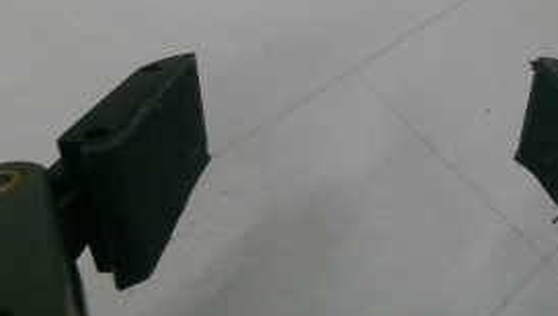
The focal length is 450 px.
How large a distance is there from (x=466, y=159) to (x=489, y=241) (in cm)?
2.9

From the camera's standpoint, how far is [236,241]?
5.52 inches

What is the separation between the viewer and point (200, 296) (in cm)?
13.4

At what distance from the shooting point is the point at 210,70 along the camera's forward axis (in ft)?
0.56

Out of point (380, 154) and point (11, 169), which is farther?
point (380, 154)

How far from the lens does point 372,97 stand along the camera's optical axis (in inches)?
6.33

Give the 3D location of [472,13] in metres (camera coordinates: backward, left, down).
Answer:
(-0.177, -0.082, -0.061)

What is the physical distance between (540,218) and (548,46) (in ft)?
0.25

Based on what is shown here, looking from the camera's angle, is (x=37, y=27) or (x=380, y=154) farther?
(x=37, y=27)

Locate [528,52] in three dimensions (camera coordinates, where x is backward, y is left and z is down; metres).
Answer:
(-0.166, -0.101, -0.042)

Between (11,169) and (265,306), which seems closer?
(11,169)

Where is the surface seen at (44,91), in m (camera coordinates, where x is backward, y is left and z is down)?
(-0.172, 0.085, -0.025)

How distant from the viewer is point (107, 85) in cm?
17.1

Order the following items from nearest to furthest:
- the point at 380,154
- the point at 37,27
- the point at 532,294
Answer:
the point at 532,294, the point at 380,154, the point at 37,27

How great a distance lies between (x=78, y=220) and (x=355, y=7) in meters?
0.14

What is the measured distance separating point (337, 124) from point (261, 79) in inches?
1.35

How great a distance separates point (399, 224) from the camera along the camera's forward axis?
0.454ft

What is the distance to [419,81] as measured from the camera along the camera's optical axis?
0.16 m

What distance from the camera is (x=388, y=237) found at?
0.449 ft

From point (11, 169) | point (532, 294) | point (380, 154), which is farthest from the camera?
point (380, 154)

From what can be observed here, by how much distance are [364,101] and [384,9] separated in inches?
1.91

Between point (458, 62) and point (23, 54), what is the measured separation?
168mm

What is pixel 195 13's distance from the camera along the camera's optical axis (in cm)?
18.6
